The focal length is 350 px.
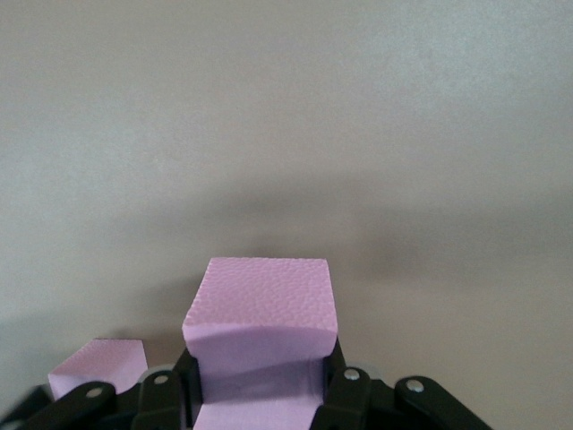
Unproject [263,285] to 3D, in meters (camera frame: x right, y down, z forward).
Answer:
(-0.010, 0.028, 0.141)

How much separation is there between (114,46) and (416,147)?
0.857 ft

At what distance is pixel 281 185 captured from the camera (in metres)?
0.291

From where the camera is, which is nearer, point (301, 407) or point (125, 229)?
point (301, 407)

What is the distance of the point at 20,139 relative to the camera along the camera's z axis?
32.6 cm

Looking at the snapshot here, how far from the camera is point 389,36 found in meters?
0.248

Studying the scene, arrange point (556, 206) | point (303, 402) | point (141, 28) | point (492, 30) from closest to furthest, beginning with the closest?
point (303, 402)
point (492, 30)
point (556, 206)
point (141, 28)

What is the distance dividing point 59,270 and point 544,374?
1.526 ft

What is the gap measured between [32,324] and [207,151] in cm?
29.2

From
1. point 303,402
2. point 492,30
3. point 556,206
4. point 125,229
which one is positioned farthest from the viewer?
point 125,229

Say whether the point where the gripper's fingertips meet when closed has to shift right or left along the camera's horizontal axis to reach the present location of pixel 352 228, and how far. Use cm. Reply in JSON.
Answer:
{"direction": "right", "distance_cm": 6.4}

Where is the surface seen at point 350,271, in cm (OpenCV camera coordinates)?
(5.3, 4.8, 29.8)

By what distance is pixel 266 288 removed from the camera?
139mm

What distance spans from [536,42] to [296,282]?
0.776 feet

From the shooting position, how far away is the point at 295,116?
10.83 inches

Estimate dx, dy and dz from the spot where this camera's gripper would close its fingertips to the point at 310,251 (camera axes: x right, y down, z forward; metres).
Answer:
(0.029, -0.030, 0.136)

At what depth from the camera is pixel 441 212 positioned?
0.272m

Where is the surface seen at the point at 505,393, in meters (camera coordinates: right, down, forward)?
(0.190, 0.155, 0.301)

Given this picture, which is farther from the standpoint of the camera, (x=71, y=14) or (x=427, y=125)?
(x=71, y=14)

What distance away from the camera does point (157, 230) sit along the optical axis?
32.3 cm

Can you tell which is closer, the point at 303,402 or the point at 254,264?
the point at 303,402

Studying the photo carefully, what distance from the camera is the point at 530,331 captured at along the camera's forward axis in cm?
28.2

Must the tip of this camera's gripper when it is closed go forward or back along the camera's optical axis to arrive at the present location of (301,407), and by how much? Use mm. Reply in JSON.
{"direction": "back", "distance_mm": 34}

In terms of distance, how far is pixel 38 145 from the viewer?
324 mm

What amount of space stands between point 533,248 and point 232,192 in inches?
9.64

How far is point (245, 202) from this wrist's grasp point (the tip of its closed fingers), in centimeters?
15.7

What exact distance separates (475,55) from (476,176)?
0.281ft
